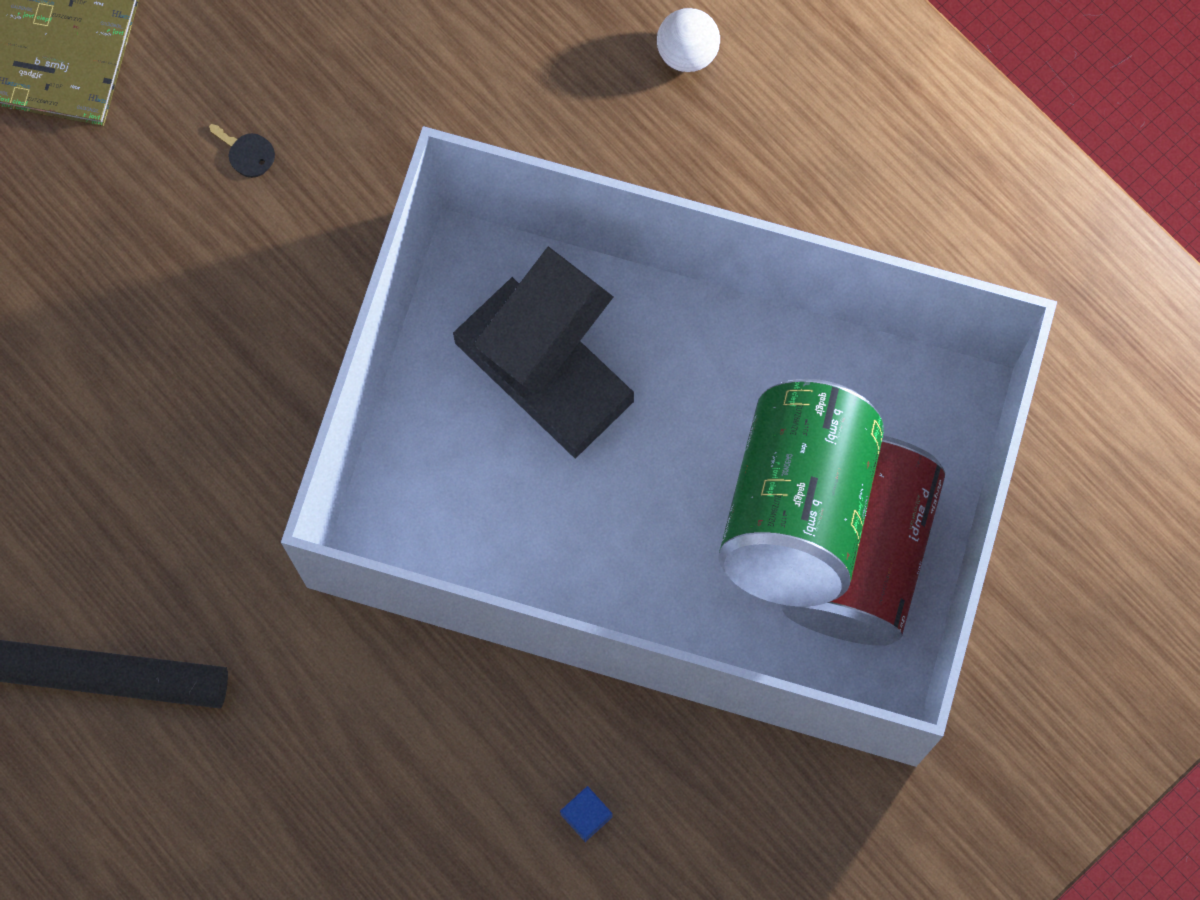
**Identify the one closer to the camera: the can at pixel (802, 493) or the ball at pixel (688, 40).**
The can.

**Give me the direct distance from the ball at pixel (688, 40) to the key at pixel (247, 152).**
Around 1 ft.

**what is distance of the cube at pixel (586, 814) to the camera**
Around 5 ft.

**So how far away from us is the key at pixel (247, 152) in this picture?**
Around 5 ft.

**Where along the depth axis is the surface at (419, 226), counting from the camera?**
Around 5 ft.

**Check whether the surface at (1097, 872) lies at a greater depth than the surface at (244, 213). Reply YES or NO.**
YES.

